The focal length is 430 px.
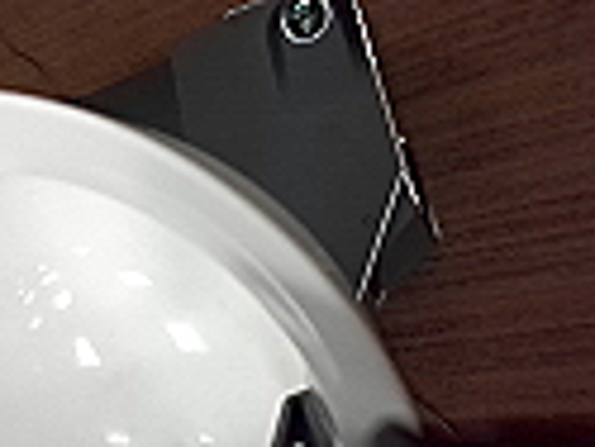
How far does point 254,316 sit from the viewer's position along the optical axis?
14.8cm

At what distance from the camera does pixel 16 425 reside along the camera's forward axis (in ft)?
0.478

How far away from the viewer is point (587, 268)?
57.1cm

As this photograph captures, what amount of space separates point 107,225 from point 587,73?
635 mm

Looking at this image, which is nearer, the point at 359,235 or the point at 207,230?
the point at 207,230

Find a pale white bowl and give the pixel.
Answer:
(73, 297)

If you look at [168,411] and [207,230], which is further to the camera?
[168,411]

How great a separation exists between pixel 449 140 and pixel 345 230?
0.655 ft

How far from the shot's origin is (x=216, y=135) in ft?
1.603

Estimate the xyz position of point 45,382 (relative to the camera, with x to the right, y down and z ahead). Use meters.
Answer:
(-0.090, 0.057, 0.148)

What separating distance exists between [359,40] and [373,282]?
25.5 cm

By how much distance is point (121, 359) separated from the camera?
0.150m

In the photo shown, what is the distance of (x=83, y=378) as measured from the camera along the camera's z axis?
14.9 cm

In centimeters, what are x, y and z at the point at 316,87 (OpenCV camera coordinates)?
(2.0, -14.5, 46.1)

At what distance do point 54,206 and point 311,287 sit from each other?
0.314 ft

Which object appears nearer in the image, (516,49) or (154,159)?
(154,159)

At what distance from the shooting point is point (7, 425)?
5.73 inches

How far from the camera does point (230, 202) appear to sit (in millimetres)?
117
